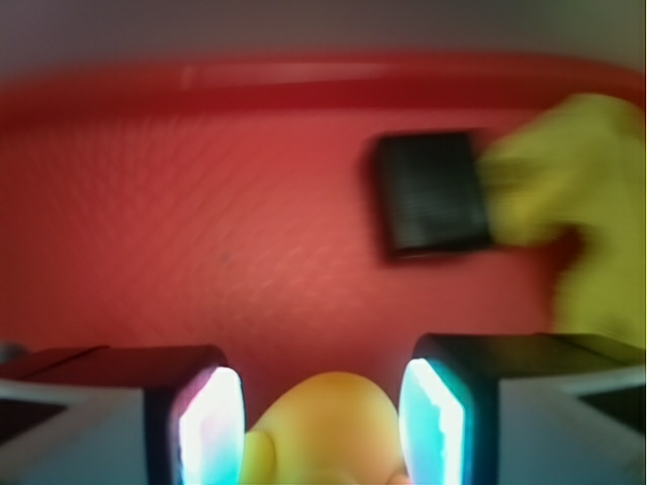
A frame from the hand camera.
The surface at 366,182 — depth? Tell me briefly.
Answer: Around 161 mm.
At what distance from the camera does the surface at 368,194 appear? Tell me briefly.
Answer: Depth: 161 mm.
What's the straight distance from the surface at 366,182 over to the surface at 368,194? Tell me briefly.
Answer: Close to 6 mm.
